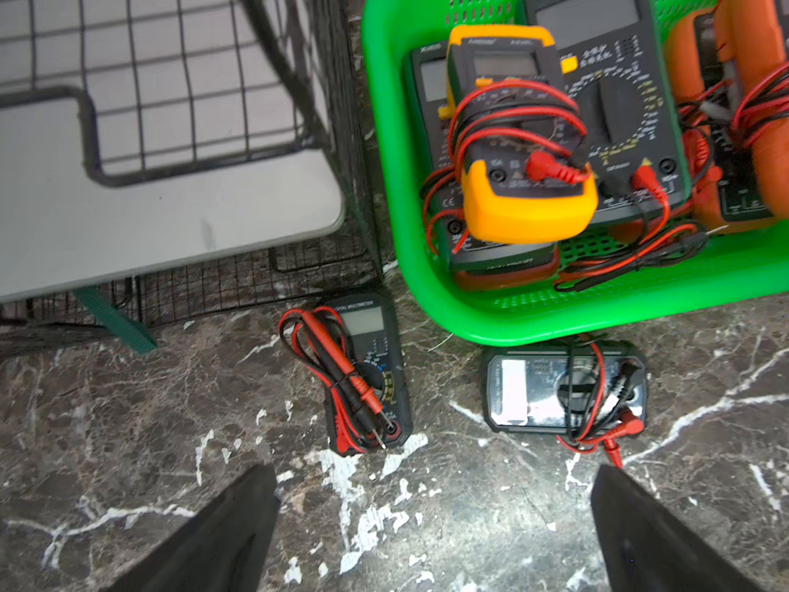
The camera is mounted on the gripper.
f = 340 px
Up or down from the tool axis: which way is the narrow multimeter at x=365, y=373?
You'd move down.

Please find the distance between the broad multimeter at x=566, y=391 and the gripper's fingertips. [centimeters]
About 18 centimeters.

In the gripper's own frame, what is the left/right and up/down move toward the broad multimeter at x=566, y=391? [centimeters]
The sideways and vertical offset from the gripper's axis to the broad multimeter at x=566, y=391 is 10 centimeters to the right and 8 centimeters down.

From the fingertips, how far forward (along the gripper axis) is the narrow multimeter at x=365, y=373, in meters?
Estimated 0.15 meters.

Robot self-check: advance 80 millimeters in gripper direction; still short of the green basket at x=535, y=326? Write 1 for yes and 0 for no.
1

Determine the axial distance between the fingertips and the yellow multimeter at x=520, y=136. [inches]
Looks like 5 inches.

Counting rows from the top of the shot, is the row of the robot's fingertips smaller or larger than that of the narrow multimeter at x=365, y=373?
The row number is larger for the robot's fingertips.

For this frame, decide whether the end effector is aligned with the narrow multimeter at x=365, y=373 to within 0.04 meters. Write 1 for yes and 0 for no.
0

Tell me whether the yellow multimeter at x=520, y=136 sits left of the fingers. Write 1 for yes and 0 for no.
0

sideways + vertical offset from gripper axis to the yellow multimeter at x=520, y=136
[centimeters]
Move 4 centimeters to the right and 8 centimeters up.

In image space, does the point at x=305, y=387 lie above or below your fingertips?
In the shot, the point at x=305, y=387 is above the fingertips.

